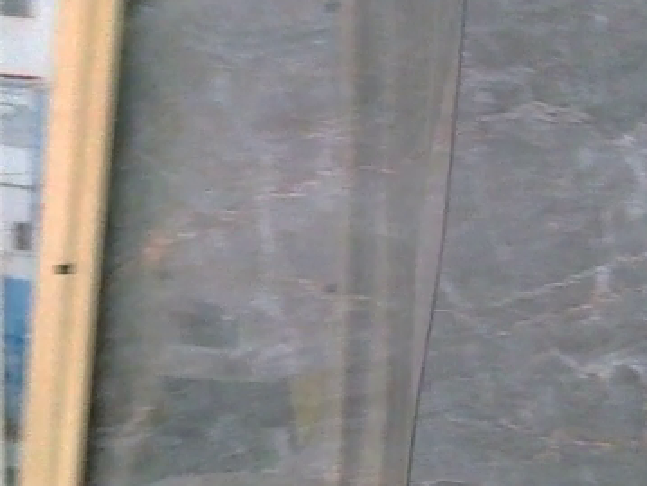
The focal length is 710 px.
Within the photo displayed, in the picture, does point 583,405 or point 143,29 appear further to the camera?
point 143,29

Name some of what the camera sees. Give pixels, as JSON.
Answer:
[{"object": "thin clear sheet", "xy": [437, 186]}]

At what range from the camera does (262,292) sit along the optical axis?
11.56 inches

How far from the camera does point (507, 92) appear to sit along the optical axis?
0.803ft

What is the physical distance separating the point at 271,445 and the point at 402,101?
0.481ft

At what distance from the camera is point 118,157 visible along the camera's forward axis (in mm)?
338

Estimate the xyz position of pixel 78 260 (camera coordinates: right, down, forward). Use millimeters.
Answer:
(-106, 8, 321)

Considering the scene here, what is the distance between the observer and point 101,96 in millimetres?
325

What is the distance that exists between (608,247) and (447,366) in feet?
0.231

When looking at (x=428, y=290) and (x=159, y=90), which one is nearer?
(x=428, y=290)

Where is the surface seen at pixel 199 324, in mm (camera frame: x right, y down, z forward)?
(-53, 36, 310)

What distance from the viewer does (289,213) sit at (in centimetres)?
28.9

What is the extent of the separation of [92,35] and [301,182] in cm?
11.7

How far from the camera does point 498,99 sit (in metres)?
0.246

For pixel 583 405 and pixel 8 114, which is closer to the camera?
pixel 583 405

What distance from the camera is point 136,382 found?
32.7 centimetres

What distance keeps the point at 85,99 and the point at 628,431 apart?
258 mm

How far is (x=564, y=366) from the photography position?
9.00 inches
